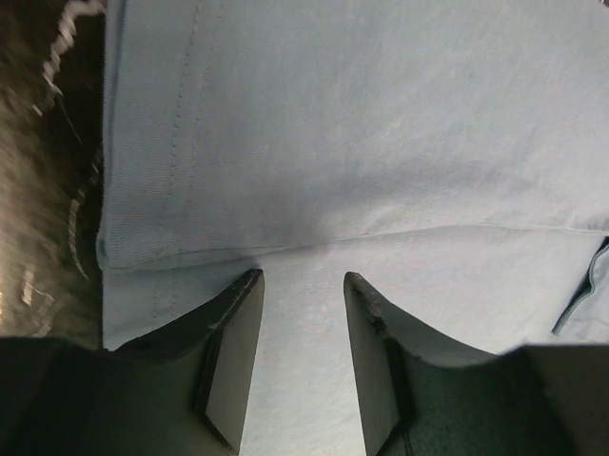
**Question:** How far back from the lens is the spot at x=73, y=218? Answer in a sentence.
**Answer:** The spot at x=73, y=218 is at a depth of 110 mm.

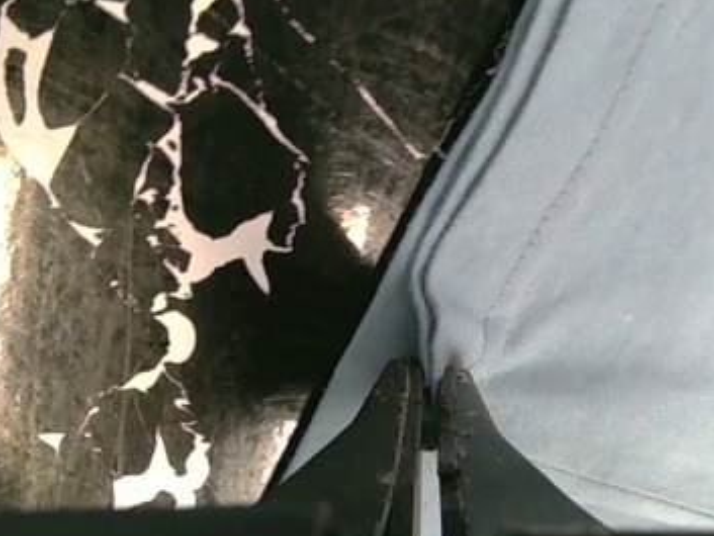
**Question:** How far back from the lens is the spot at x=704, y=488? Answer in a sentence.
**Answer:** The spot at x=704, y=488 is at a depth of 176 mm.

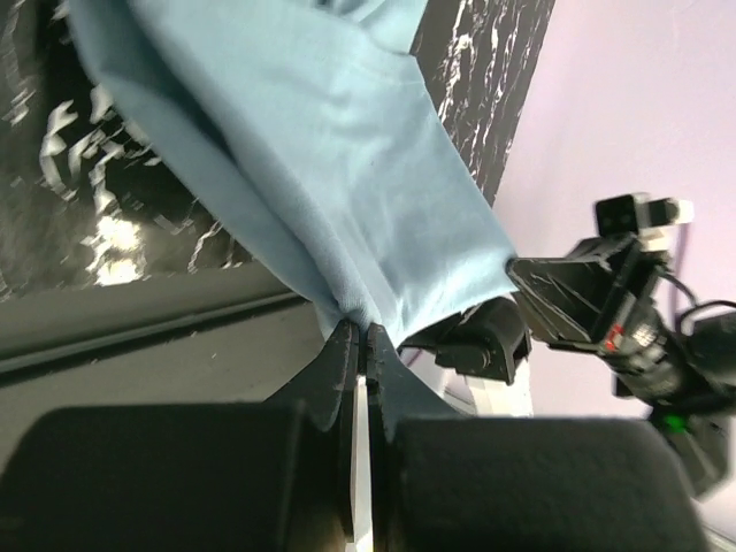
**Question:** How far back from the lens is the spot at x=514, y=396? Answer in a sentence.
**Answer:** The spot at x=514, y=396 is at a depth of 468 mm.

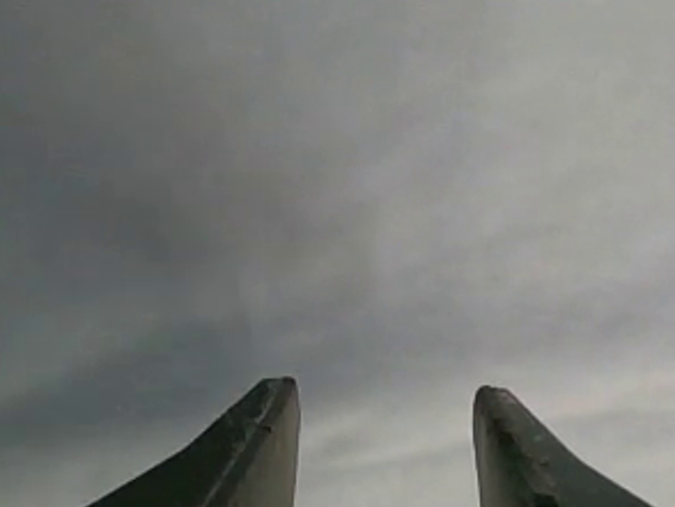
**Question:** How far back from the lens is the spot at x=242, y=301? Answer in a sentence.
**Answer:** The spot at x=242, y=301 is at a depth of 161 mm.

